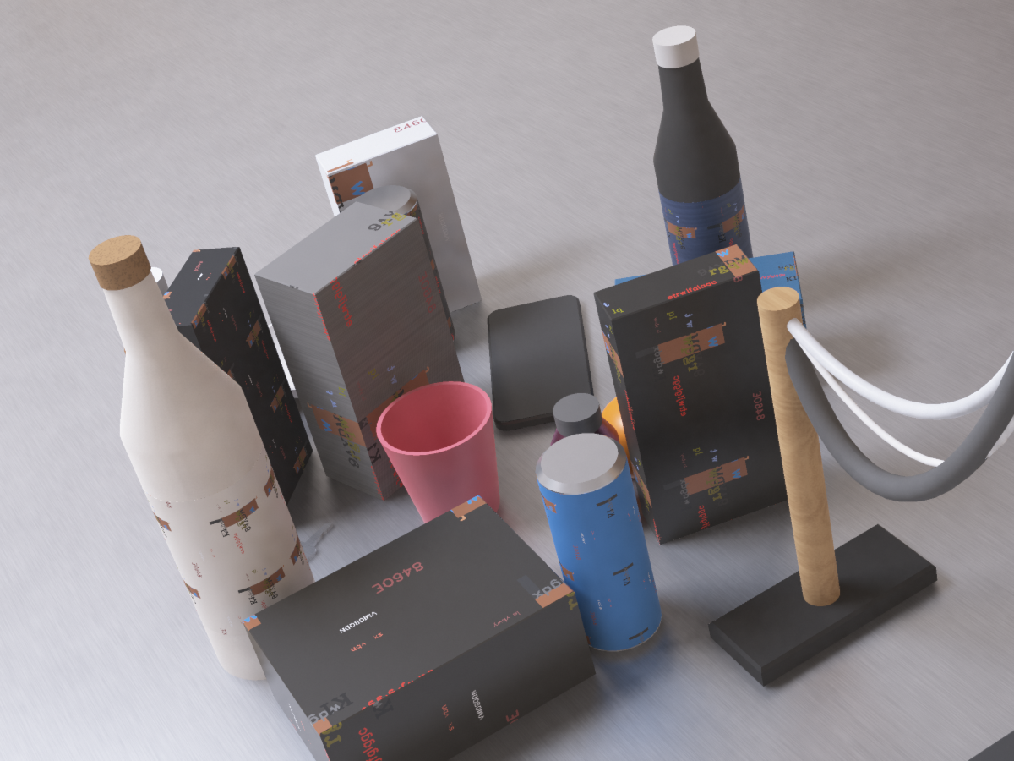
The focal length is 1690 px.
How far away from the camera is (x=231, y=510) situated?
0.997m

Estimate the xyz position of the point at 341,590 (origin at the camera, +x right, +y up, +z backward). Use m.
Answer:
(-0.100, -0.127, -1.019)

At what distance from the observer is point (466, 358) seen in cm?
131.7

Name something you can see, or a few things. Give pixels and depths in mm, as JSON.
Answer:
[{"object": "box", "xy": [358, 334], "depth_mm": 1130}, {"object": "cup", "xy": [437, 429], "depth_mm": 1168}]

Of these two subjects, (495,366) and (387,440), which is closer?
(387,440)

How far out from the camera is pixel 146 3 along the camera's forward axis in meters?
2.108

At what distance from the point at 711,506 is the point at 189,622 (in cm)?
35.7

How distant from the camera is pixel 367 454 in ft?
3.833

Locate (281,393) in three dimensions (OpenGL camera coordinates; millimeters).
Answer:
(-162, -9, -1212)

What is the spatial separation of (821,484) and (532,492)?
26.9 centimetres

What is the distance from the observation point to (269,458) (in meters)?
1.189

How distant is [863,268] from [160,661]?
1.971ft

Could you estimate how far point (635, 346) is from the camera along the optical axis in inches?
39.60

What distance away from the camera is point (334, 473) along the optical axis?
4.003ft

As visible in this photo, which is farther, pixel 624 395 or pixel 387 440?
pixel 387 440

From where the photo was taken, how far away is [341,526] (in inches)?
46.49

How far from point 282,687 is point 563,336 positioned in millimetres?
417

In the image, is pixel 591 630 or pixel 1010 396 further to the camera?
pixel 591 630
